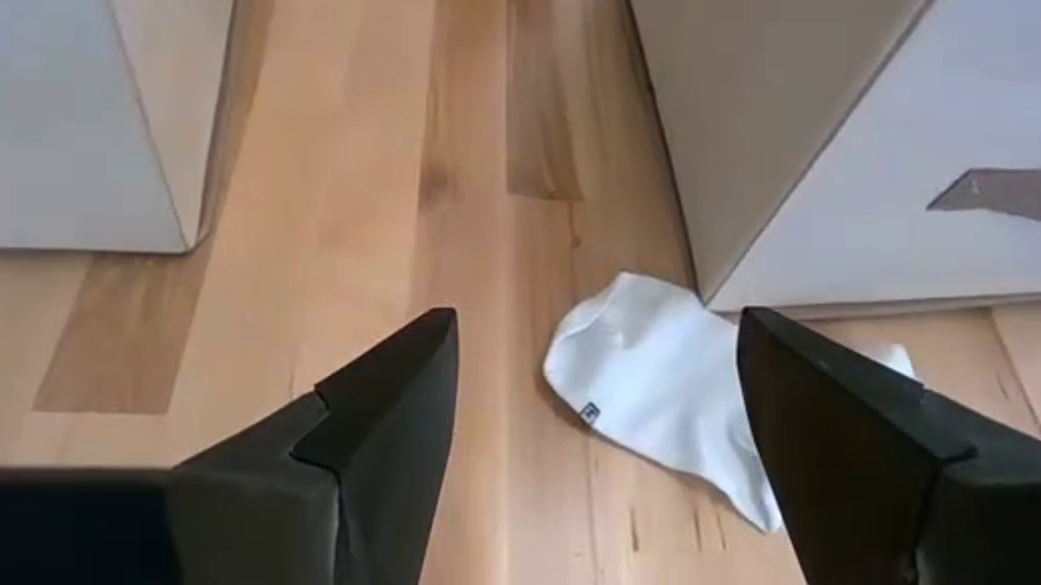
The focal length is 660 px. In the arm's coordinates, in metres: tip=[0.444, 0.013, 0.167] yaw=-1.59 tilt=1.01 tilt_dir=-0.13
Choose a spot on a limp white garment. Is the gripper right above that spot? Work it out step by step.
Limp white garment: pixel (674, 388)
Where the gripper would land: (479, 539)
Gap right in the picture ~ 0.079 m
Gap up in the picture ~ 0.059 m
Picture right, in the arm's axes = (cos(yaw), sin(yaw)) = (cos(-1.59), sin(-1.59)) = (-0.019, -1.000)
Picture up, in the arm's axes = (-sin(yaw), cos(yaw)) = (1.000, -0.019)
Move = gap right * picture right + gap up * picture up = 0.079 * (-0.019, -1.000) + 0.059 * (1.000, -0.019) = (0.057, -0.080) m
New position = tip + move = (0.444, 0.013) + (0.057, -0.080) = (0.501, -0.067) m
Distance to move = sqrt(0.057**2 + (-0.080)**2) = 0.098 m
Lined up (within 0.02 m)? 0.098 >= 0.02, so no
